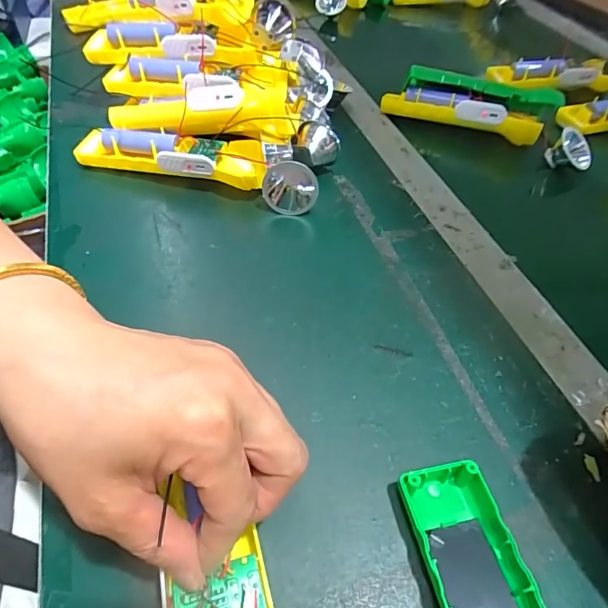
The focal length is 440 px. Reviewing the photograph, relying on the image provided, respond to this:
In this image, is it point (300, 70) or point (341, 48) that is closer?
point (300, 70)

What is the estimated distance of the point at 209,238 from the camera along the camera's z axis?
1.146 ft

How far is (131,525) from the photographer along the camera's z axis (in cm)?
15.7

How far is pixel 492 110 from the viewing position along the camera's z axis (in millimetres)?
453

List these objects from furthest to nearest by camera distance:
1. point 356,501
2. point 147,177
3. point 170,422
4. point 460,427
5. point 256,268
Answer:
point 147,177 → point 256,268 → point 460,427 → point 356,501 → point 170,422

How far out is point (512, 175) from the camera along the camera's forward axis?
488mm

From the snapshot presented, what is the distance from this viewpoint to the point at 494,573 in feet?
0.69

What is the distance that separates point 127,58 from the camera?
39.6cm

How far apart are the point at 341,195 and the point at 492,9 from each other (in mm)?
648

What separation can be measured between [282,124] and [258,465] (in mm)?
289

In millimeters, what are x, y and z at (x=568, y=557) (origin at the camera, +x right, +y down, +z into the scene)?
(132, 127, 220)

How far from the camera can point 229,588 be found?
0.18 meters

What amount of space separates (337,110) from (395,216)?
185 mm

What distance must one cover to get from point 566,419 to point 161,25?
18.06 inches

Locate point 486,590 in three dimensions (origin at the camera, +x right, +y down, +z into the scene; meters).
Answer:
(0.085, 0.133, 0.204)

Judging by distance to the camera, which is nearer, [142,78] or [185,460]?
[185,460]

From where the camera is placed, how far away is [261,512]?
0.602ft

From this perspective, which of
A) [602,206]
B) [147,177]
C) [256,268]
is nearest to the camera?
[256,268]

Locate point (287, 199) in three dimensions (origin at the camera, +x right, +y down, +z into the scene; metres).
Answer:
(-0.014, -0.087, 0.369)

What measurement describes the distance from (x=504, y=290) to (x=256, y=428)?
24.6 cm

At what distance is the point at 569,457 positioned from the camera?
25.4 cm

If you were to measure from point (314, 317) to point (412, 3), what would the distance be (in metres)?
0.71

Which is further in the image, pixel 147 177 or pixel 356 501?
pixel 147 177
